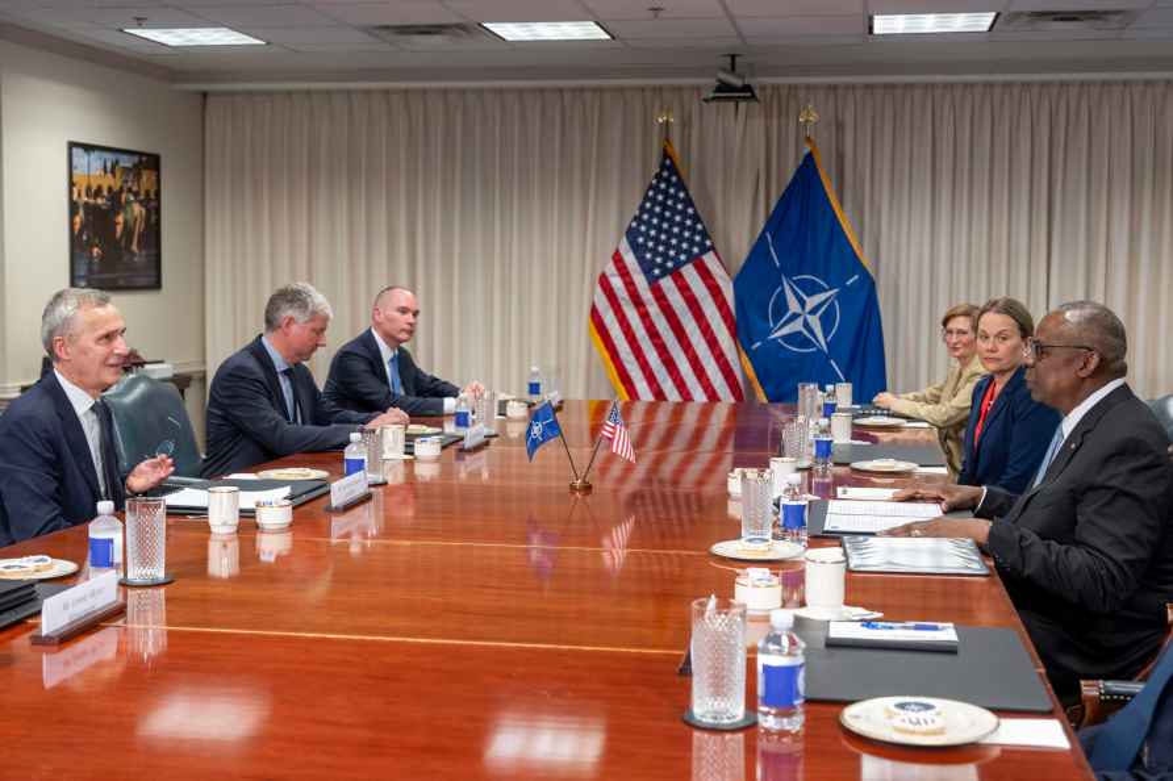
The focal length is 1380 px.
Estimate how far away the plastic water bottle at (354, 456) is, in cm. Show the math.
Endpoints: (354, 432), (354, 474)
Actual size ~ 12.5 cm
Size in the image = 474 - 432 = 42 px
Distance from the camera = focal length * actual size / size in the image = 1380 * 12.5 / 42 = 410.7 cm
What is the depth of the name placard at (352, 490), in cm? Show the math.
Endpoints: (329, 500), (369, 483)
Actual size ~ 11.9 cm
Size in the image = sqrt((369 - 329)**2 + (500 - 483)**2) = 43 px
Distance from the camera = focal length * actual size / size in the image = 1380 * 11.9 / 43 = 381.9 cm
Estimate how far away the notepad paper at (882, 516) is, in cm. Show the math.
Endpoints: (823, 514), (942, 514)
Actual size ~ 31.5 cm
Size in the image = 942 - 823 = 119 px
Distance from the camera = focal length * actual size / size in the image = 1380 * 31.5 / 119 = 365.3 cm
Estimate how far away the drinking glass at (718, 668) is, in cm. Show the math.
Endpoints: (716, 596), (715, 727)
Actual size ~ 18.5 cm
Size in the image = sqrt((716 - 715)**2 + (727 - 596)**2) = 131 px
Distance from the camera = focal length * actual size / size in the image = 1380 * 18.5 / 131 = 194.9 cm
